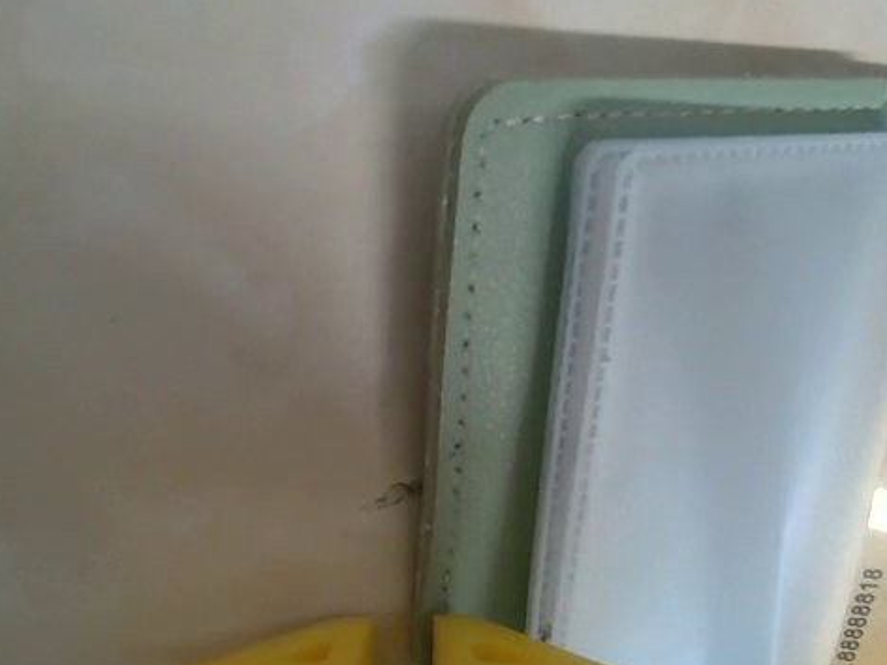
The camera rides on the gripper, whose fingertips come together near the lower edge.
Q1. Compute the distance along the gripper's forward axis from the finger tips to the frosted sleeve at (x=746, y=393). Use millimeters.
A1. 10 mm.

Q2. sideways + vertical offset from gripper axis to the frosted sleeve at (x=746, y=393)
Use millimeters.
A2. 41 mm to the right, 31 mm up.

